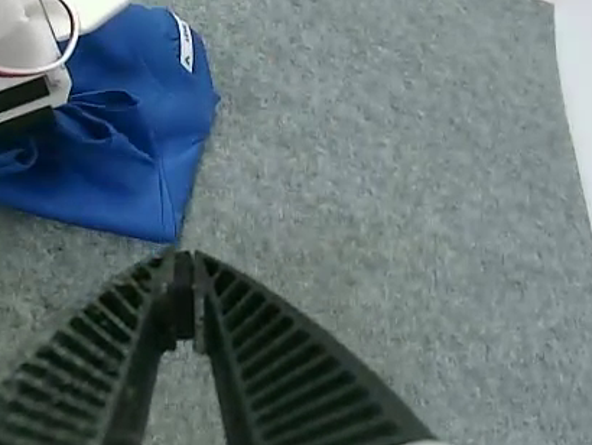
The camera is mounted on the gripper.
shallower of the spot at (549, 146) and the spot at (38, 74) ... The spot at (38, 74)
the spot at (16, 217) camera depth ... 0.32 metres
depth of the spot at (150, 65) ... 0.37 metres
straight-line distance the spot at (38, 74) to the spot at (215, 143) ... 0.14 metres
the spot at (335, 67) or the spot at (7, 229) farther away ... The spot at (335, 67)
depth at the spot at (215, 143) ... 0.38 metres
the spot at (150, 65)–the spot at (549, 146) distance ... 0.31 metres
